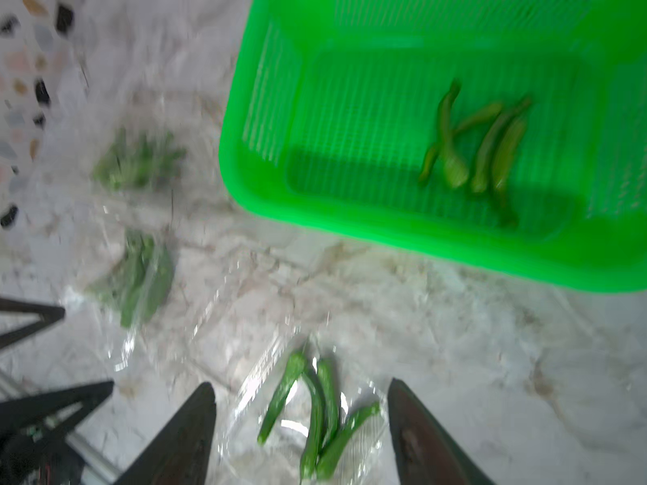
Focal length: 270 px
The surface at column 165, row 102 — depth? 0.411 meters
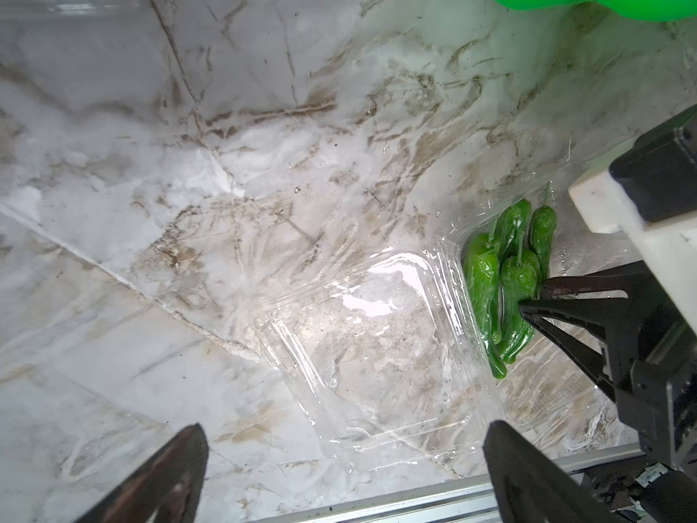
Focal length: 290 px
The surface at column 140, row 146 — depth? 0.170 meters
